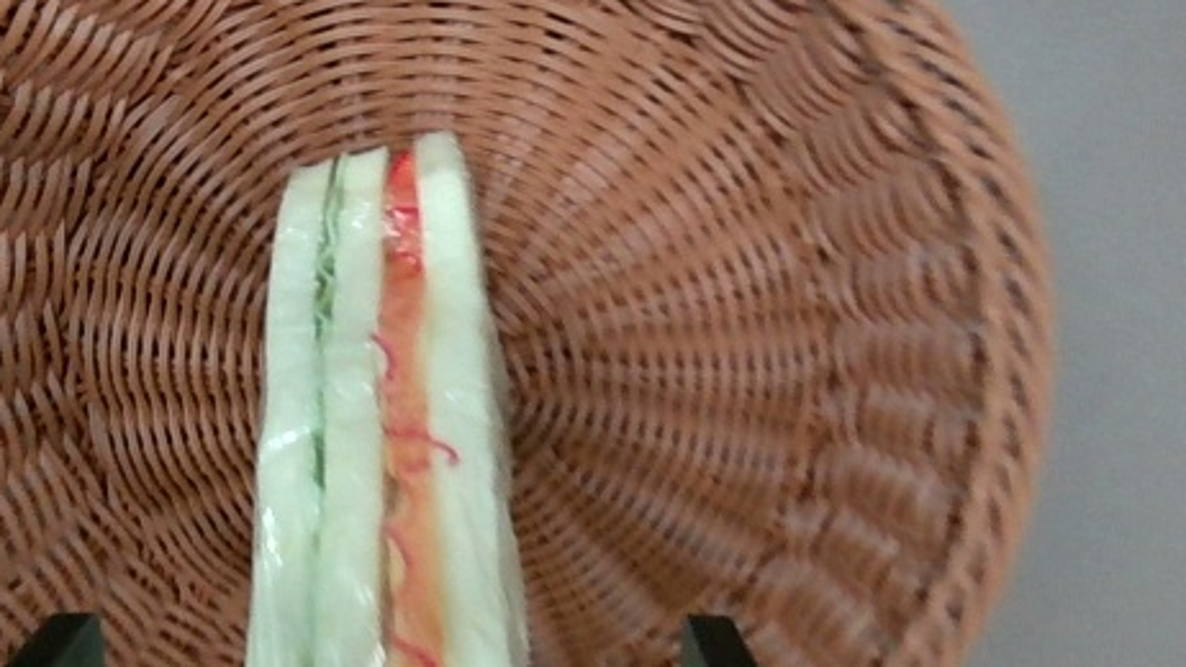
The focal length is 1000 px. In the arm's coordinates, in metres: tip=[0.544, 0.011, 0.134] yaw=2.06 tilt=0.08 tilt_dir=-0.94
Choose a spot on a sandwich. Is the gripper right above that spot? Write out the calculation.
Sandwich: at (378, 532)
Where the gripper would land: (424, 551)
Gap right in the picture ≈ -0.010 m
Gap up in the picture ≈ 0.003 m
Picture right, in the arm's axes = (cos(yaw), sin(yaw)) = (cos(2.06), sin(2.06)) = (-0.470, 0.883)
Picture up, in the arm's axes = (-sin(yaw), cos(yaw)) = (-0.883, -0.470)
Move = gap right × picture right + gap up × picture up = -0.010 × (-0.470, 0.883) + 0.003 × (-0.883, -0.470) = (0.002, -0.010) m
Goal = tip + move = (0.544, 0.011) + (0.002, -0.010) = (0.546, 0.001) m
Distance to move = √(0.002² + (-0.010)²) = 0.010 m
Lined up (within 0.02 m)? 0.010 < 0.02, so yes
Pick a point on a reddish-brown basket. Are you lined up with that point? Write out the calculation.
Reddish-brown basket: at (802, 198)
Where the gripper would land: (424, 551)
Gap right in the picture ≈ 0.092 m
Gap up in the picture ≈ 0.062 m
Picture right, in the arm's axes = (cos(yaw), sin(yaw)) = (cos(2.06), sin(2.06)) = (-0.470, 0.883)
Picture up, in the arm's axes = (-sin(yaw), cos(yaw)) = (-0.883, -0.470)
Move = gap right × picture right + gap up × picture up = 0.092 × (-0.470, 0.883) + 0.062 × (-0.883, -0.470) = (-0.098, 0.052) m
Goal = tip + move = (0.544, 0.011) + (-0.098, 0.052) = (0.446, 0.063) m
Distance to move = √((-0.098)² + 0.052²) = 0.111 m
Lined up (within 0.02 m)? 0.111 ≥ 0.02, so no
